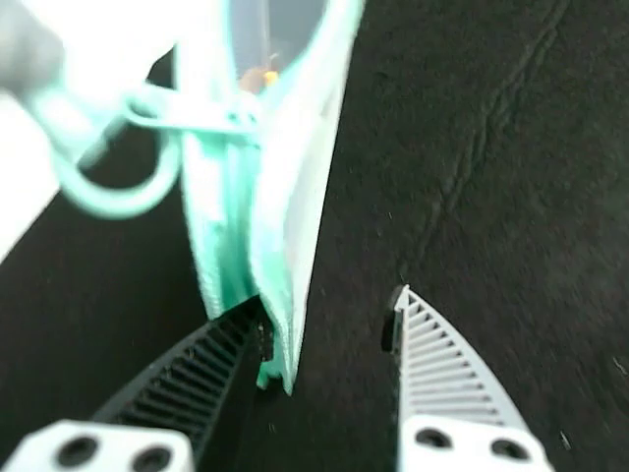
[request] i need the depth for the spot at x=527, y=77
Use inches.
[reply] Depth: 11.4 inches.
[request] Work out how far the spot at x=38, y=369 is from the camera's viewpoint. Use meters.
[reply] The spot at x=38, y=369 sits about 0.314 meters away.
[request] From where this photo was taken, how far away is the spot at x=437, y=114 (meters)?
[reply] I'd say 0.298 meters.
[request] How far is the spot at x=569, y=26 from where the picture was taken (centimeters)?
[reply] I'd say 29.4 centimeters.
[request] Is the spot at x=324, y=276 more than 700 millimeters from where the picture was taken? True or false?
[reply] False
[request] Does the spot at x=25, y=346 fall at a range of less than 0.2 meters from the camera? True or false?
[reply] False
